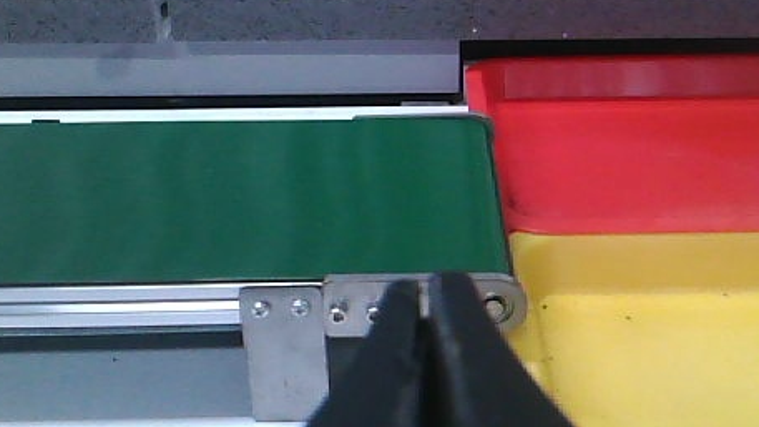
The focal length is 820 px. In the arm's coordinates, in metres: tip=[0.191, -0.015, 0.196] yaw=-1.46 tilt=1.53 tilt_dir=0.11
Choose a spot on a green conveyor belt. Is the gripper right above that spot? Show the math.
Green conveyor belt: at (35, 203)
Going straight down, the gripper lands: below the picture
Offset right in the picture ≈ -0.192 m
Offset up in the picture ≈ 0.243 m
Picture right, in the arm's axes = (cos(yaw), sin(yaw)) = (cos(-1.46), sin(-1.46)) = (0.111, -0.994)
Picture up, in the arm's axes = (-sin(yaw), cos(yaw)) = (0.994, 0.111)
Move = offset right × picture right + offset up × picture up = -0.192 × (0.111, -0.994) + 0.243 × (0.994, 0.111) = (0.220, 0.218) m
Target = tip + move = (0.191, -0.015) + (0.220, 0.218) = (0.411, 0.203) m
Distance to move = √(0.220² + 0.218²) = 0.310 m
Lined up (within 0.02 m)? 0.310 ≥ 0.02, so no
